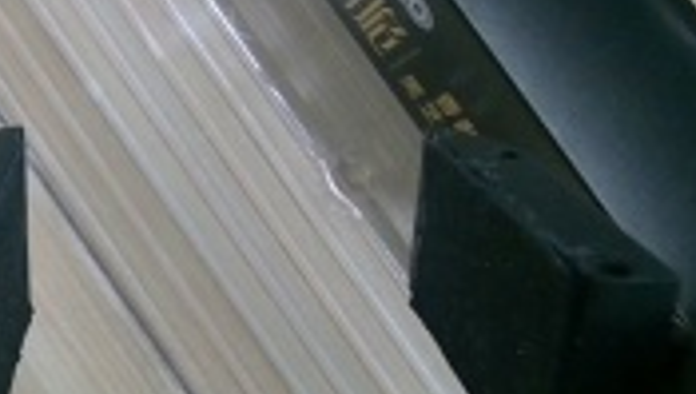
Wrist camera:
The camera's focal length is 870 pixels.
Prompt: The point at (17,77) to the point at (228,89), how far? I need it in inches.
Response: 2.3 inches

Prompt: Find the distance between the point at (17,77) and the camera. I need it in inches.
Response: 8.6 inches

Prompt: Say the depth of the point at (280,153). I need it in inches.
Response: 9.4 inches

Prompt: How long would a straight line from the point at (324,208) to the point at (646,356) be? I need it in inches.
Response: 6.5 inches

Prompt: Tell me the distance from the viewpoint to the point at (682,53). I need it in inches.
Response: 8.2 inches

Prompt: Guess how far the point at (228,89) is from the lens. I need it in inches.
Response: 9.3 inches

